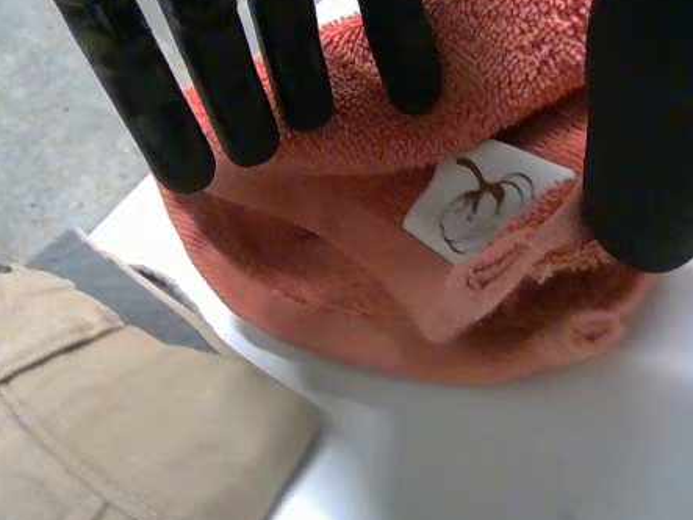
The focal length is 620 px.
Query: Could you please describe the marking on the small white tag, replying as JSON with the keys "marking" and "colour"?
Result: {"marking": "a curvy line drawing with rounded loops and a stem-like top", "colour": "brown"}
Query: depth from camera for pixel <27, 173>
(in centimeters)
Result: 51.6 cm
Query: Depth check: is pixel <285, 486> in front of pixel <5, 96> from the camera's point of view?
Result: yes
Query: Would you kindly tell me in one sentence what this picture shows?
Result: Black gripper fingers are positioned over a bunched-up piece of reddish terry cloth on a white surface, with beige fabric at the lower left.
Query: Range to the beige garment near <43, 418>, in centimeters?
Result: 15.8 cm
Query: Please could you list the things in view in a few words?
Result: Black fingers, reddish cloth, tag, white surface, beige fabric, grey floor.
